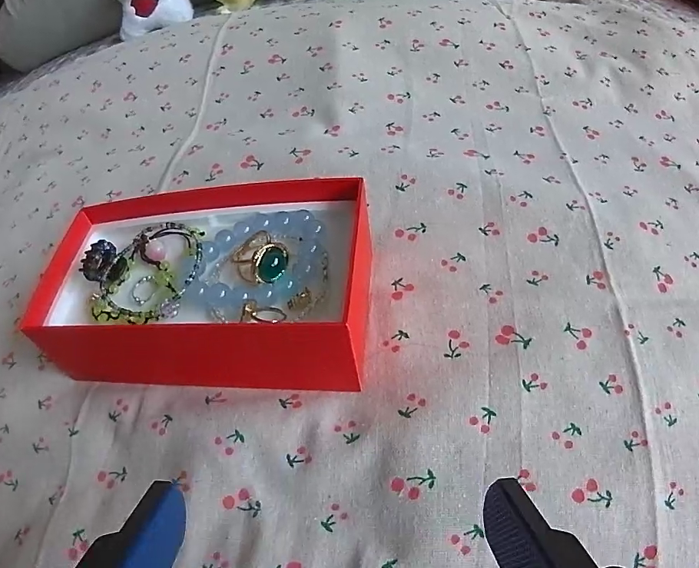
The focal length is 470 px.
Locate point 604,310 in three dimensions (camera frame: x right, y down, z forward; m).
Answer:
(0.136, 0.010, 0.228)

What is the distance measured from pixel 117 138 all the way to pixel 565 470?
17.82 inches

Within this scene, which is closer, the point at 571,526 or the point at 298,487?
the point at 571,526

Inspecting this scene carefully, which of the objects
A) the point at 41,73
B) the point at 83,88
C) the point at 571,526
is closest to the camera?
the point at 571,526

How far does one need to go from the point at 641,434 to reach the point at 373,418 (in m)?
0.128

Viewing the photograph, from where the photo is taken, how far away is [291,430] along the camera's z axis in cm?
21.1

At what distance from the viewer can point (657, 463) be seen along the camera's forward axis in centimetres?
17.1

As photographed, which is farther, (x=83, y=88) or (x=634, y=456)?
(x=83, y=88)

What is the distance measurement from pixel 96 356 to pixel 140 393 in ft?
0.110

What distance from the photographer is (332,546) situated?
175 millimetres

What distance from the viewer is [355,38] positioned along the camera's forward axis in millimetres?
402

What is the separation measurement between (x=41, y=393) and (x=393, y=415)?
213mm

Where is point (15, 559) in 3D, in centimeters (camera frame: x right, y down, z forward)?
(-18.2, 14.0, 17.5)

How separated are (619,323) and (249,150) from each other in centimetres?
27.2

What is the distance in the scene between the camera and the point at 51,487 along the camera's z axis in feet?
0.667

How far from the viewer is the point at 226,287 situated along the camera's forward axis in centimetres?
21.9

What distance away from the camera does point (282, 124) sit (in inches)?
14.42

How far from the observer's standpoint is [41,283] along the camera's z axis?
22.6 centimetres

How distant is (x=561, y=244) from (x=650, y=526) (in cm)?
16.5

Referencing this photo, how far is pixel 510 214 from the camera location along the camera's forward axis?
0.276 meters

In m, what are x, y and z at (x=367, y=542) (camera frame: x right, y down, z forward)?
(0.008, 0.106, 0.175)

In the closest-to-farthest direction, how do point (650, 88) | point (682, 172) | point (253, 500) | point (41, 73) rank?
point (253, 500)
point (682, 172)
point (650, 88)
point (41, 73)
